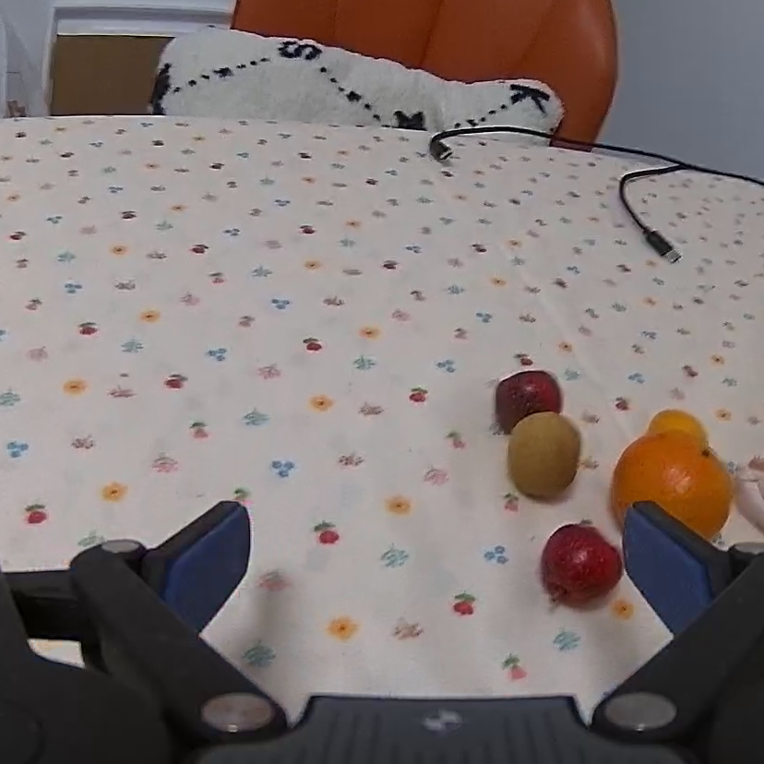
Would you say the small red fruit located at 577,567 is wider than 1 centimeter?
yes
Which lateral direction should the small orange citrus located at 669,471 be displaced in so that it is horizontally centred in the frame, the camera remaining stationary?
left
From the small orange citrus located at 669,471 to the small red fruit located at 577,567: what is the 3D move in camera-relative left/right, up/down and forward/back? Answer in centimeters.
3.4 centimeters to the left, 2.4 centimeters down, 2.1 centimeters back
